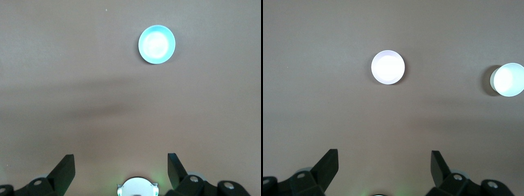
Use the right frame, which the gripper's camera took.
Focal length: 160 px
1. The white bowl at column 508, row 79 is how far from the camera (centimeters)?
57.8 centimeters
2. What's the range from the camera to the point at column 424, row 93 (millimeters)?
617 millimeters
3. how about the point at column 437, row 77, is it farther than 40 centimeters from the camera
Yep
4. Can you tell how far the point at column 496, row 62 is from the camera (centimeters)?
59.3 centimeters
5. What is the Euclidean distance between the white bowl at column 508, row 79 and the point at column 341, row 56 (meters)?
0.631 meters
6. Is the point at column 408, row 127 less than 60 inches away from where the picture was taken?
Yep
